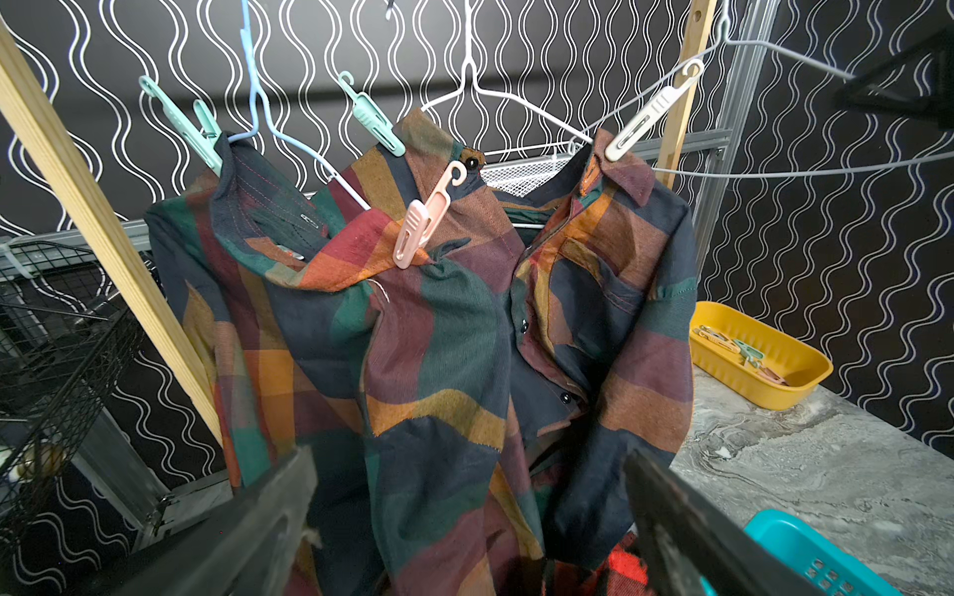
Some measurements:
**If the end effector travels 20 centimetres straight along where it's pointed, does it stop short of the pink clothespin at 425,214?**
No

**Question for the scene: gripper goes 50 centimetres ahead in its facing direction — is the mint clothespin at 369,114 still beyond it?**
No

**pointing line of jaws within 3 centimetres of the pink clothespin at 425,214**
No

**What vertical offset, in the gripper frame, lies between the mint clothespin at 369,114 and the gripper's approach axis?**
I'd say 7.9 centimetres up.

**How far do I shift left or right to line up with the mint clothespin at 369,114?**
8.6 centimetres to the left, roughly.

